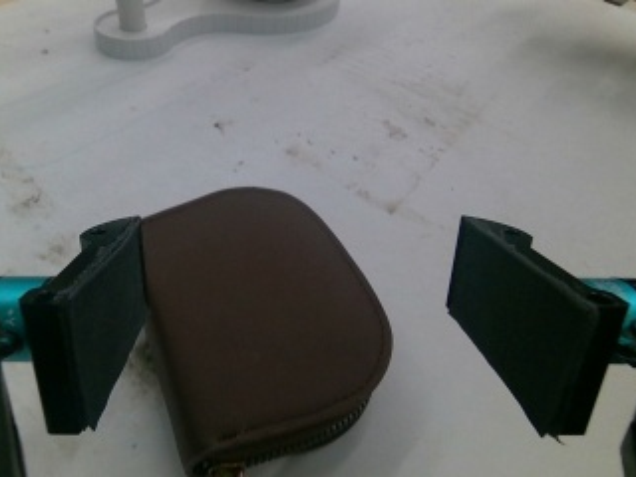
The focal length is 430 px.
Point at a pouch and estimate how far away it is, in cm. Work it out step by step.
Location: (271, 332)
Edge pixels: (153, 353), (372, 293)
Apparent size = sqrt((372 - 153)**2 + (353 - 293)**2) = 227 px
Physical size ~ 8.0 cm
Depth = focal length * physical size / apparent size = 430 * 8.0 / 227 = 15.2 cm
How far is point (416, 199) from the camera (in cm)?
24.5
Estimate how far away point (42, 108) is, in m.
0.27
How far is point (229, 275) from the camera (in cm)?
16.3
